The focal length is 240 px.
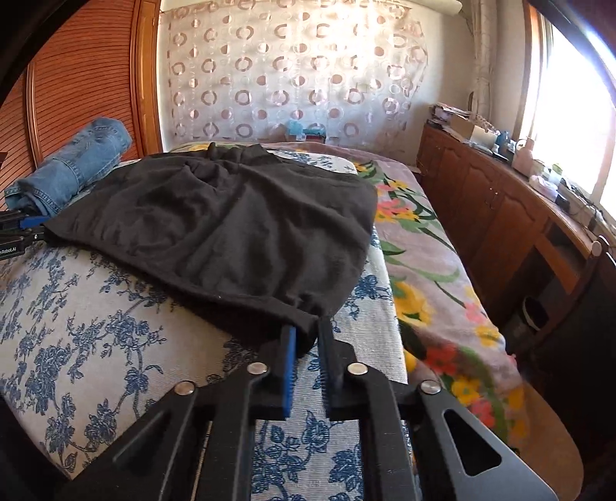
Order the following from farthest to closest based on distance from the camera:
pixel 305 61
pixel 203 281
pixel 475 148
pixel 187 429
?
pixel 305 61 > pixel 475 148 > pixel 203 281 > pixel 187 429

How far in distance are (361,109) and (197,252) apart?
2011 millimetres

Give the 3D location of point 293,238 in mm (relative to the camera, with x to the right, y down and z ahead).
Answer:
(-11, -22, 210)

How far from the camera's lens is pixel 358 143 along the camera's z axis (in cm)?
184.7

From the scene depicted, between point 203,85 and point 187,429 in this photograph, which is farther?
point 203,85

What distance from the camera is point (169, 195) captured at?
243 mm

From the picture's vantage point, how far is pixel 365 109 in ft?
5.41

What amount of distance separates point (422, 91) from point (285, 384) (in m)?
2.27

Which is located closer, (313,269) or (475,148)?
(313,269)

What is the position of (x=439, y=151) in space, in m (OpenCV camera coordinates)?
(1.025, -0.862, 1.505)

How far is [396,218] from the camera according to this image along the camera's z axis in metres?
0.82

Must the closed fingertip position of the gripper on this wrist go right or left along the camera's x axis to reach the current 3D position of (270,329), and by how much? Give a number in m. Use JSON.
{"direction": "left", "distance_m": 0.023}

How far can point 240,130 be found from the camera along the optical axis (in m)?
1.83

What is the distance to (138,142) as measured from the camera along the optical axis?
0.99m

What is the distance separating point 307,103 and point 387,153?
824 mm

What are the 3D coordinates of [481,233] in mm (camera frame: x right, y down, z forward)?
(1019, -176, 1125)

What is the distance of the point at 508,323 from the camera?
3.154ft

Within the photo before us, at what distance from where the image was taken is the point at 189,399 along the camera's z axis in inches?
2.46

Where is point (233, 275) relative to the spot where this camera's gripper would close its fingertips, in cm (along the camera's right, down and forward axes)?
(-5.7, -2.7, 4.9)

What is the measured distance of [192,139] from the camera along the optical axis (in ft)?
6.14

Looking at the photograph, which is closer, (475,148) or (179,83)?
(475,148)

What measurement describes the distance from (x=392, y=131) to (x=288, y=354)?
2154 millimetres

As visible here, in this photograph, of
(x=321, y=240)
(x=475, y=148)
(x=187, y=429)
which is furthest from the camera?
(x=475, y=148)

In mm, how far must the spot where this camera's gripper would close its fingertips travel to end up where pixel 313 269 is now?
66

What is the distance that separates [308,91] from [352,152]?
0.85 meters

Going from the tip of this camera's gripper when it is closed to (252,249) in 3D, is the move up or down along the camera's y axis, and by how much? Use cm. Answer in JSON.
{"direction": "up", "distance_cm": 4.8}

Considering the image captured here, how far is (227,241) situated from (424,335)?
444mm
